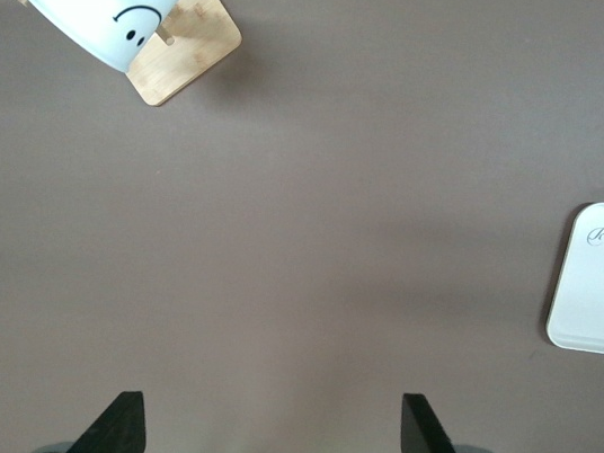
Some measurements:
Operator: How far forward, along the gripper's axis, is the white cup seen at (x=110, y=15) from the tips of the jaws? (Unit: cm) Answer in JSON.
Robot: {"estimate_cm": 18}
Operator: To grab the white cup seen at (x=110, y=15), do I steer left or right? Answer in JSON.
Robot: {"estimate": "left"}
